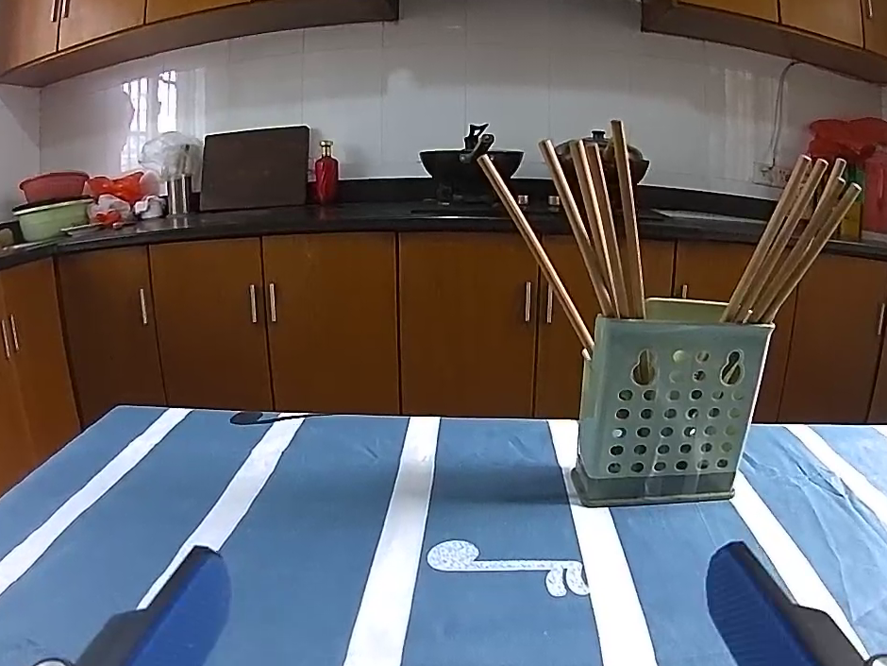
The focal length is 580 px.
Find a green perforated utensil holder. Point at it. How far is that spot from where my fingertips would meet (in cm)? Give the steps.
Where the fingertips would meet: at (470, 542), depth ~ 13.1 cm
Green perforated utensil holder: at (669, 383), depth ~ 37.6 cm
Forward = object depth - fingertip depth = 37.6 - 13.1 = 24.5 cm
Right of the fingertips ~ 13.4 cm
Down from the fingertips ~ -4.0 cm
Total distance = sqrt(forward**2 + right**2 + down**2) = sqrt(24.5**2 + 13.4**2 + (-4.0)**2) = 28.2 cm
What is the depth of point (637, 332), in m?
0.36
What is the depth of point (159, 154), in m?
1.81
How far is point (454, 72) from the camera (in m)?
1.80
